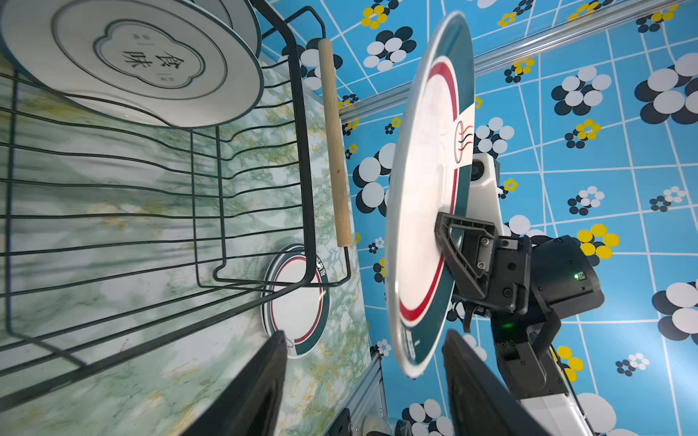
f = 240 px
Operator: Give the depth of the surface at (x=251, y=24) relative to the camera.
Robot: about 258 millimeters
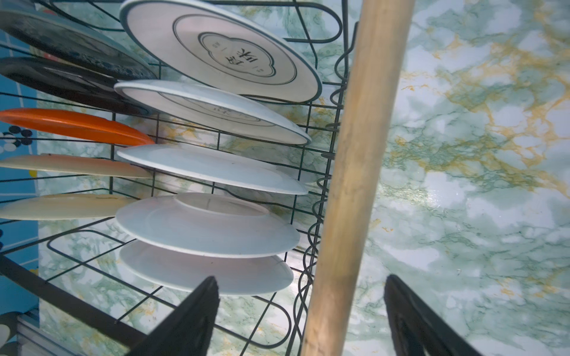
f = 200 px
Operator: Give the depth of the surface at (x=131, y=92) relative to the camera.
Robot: about 163 millimeters
